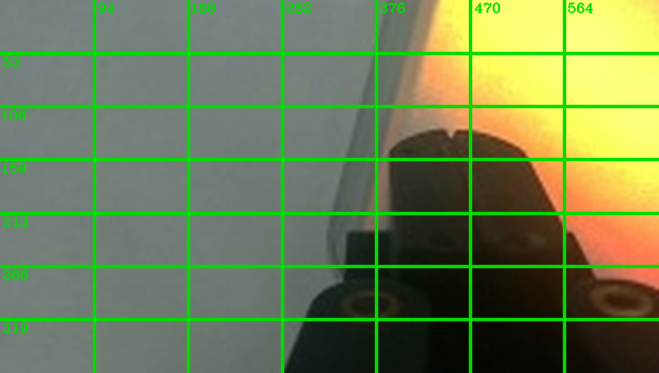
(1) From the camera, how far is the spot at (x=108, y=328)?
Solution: 132 millimetres.
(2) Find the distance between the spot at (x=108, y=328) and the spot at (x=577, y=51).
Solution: 93 millimetres.
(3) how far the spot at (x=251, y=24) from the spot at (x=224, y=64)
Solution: 9 millimetres.
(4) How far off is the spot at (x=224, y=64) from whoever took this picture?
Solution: 137 millimetres.
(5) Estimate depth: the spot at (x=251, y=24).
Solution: 137 millimetres.
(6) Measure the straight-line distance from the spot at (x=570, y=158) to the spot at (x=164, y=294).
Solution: 73 millimetres.
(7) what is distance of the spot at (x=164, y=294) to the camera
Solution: 129 millimetres.
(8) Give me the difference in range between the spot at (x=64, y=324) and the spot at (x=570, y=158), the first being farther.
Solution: 28 millimetres.
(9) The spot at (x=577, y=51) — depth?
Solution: 111 millimetres.
